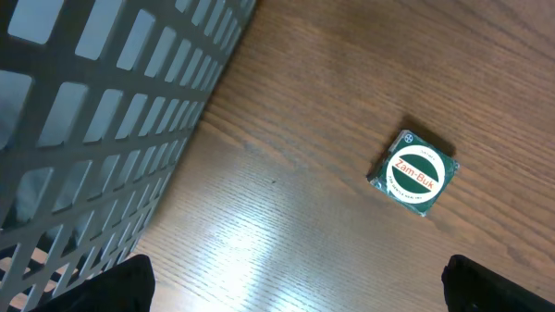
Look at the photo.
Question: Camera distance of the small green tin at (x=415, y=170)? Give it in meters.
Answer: ~0.286 metres

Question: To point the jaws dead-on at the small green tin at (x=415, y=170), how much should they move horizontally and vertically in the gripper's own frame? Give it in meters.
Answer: right: 0.115 metres, then down: 0.057 metres

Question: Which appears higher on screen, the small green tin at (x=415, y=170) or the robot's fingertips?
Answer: the small green tin at (x=415, y=170)

